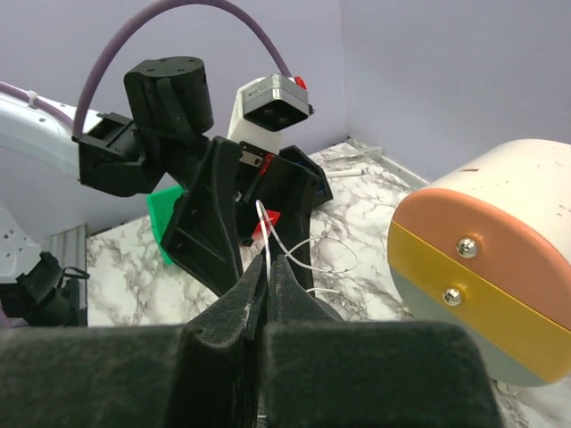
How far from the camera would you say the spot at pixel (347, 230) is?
0.701 m

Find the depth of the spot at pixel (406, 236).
0.431 m

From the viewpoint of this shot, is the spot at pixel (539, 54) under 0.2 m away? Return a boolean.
false

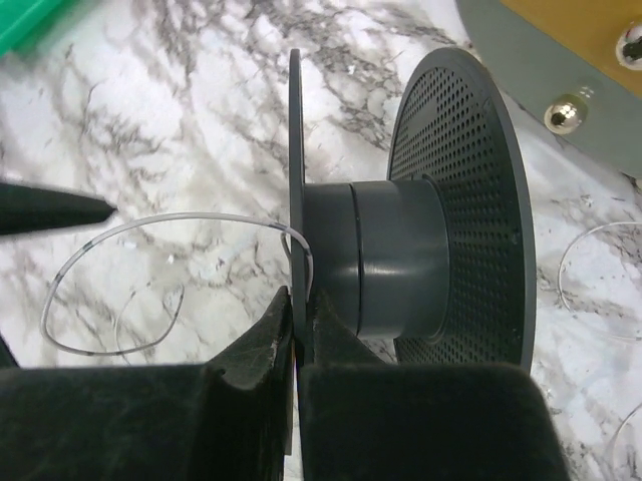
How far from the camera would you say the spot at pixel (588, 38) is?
0.191 m

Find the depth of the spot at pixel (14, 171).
0.376 m

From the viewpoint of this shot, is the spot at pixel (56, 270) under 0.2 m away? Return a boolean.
false

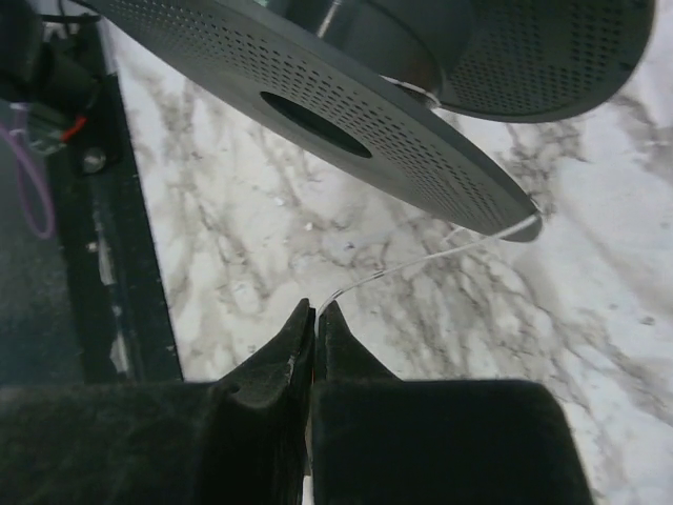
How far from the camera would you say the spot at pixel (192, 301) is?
0.431 m

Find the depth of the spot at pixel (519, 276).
0.341 m

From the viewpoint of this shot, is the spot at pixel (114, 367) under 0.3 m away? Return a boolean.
false

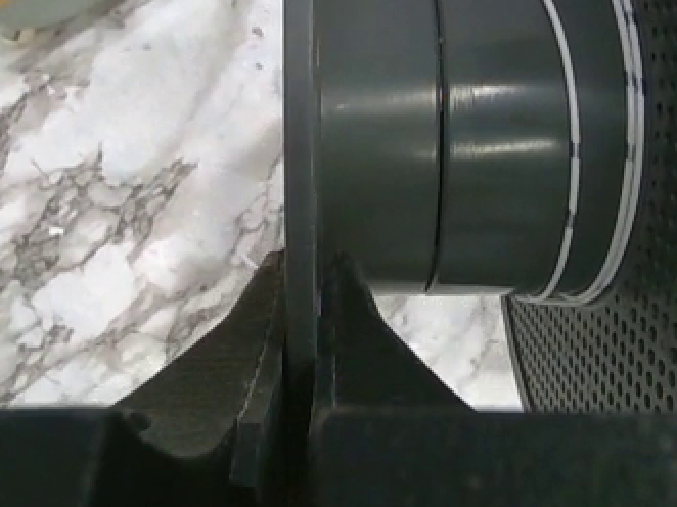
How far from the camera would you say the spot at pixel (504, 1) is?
0.156 m

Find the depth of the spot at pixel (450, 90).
0.151 m

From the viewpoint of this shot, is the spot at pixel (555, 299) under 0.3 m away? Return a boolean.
true

